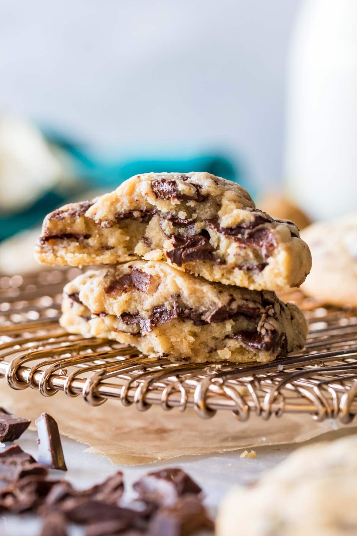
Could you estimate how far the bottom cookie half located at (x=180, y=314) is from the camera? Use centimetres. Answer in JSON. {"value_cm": 25.4}
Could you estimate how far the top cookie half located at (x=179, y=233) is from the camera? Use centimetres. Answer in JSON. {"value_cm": 25.6}
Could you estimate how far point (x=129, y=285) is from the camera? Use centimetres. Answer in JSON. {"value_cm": 26.5}
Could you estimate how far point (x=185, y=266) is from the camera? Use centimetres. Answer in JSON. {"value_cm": 25.1}
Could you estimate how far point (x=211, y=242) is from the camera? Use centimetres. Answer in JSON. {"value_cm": 25.0}
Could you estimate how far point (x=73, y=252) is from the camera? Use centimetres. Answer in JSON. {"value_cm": 26.9}
